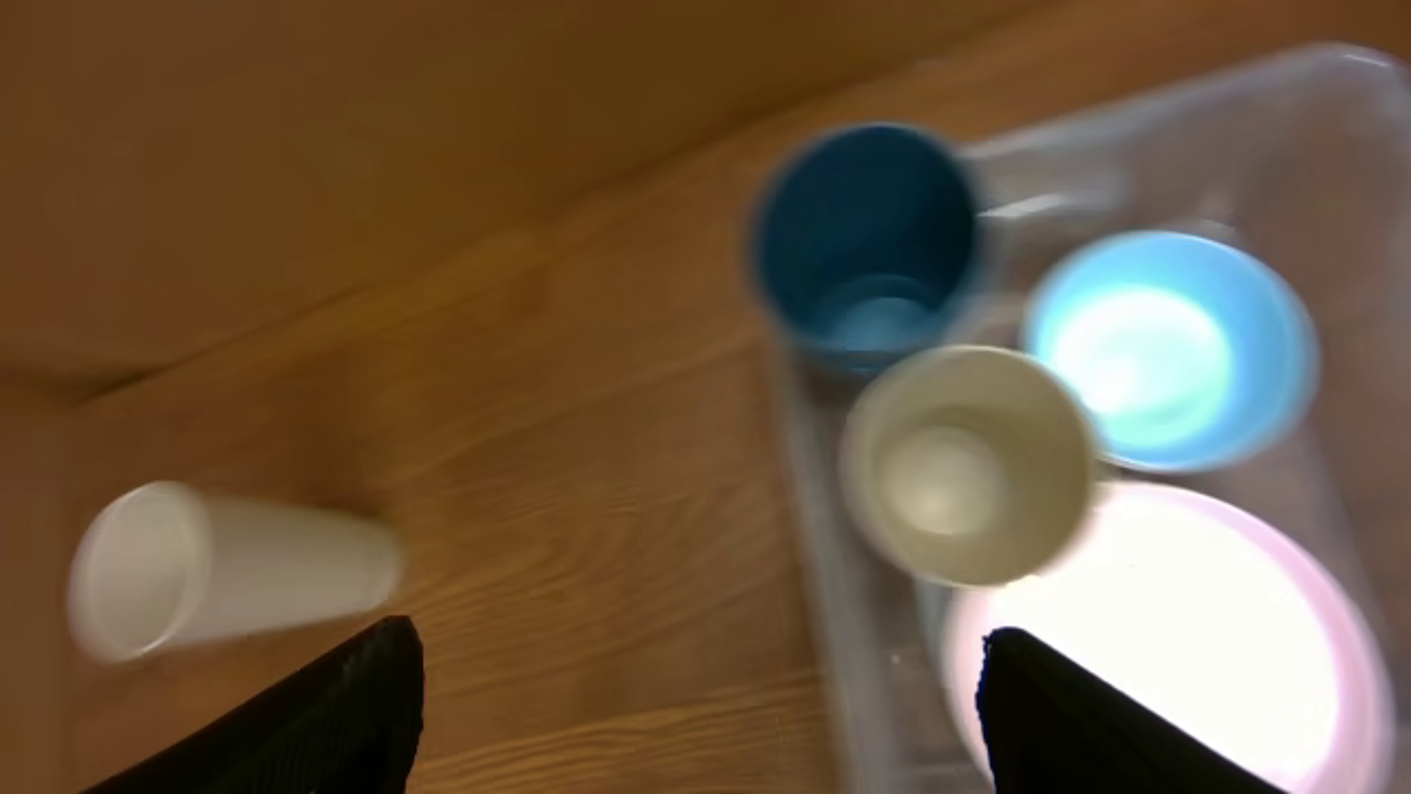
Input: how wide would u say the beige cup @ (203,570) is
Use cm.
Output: 8.0 cm wide.
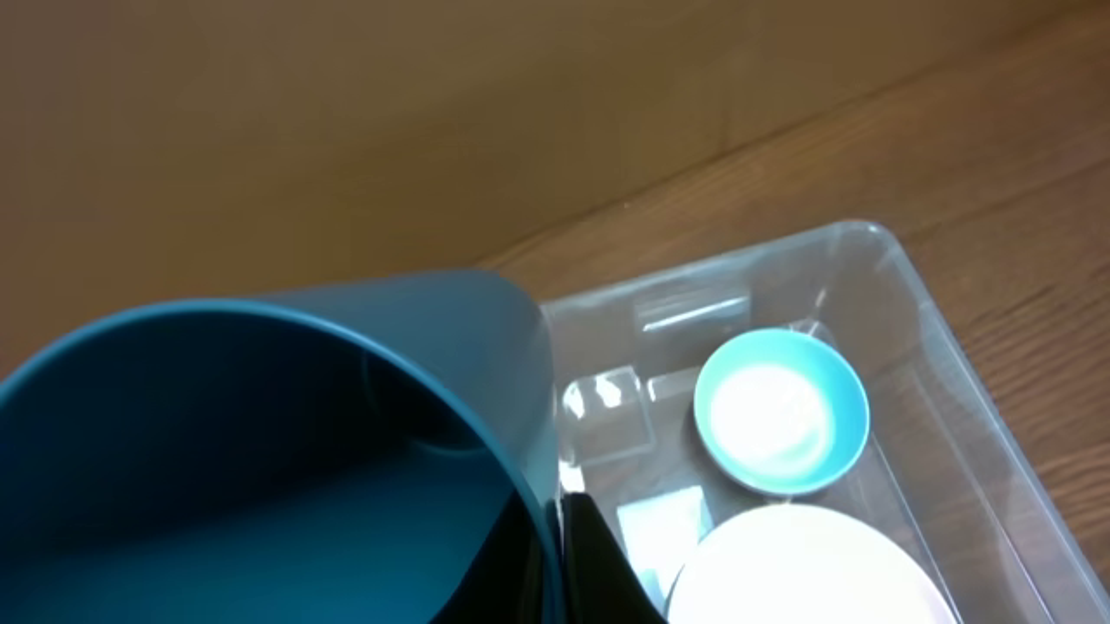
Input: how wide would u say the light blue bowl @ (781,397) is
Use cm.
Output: 12.1 cm wide.
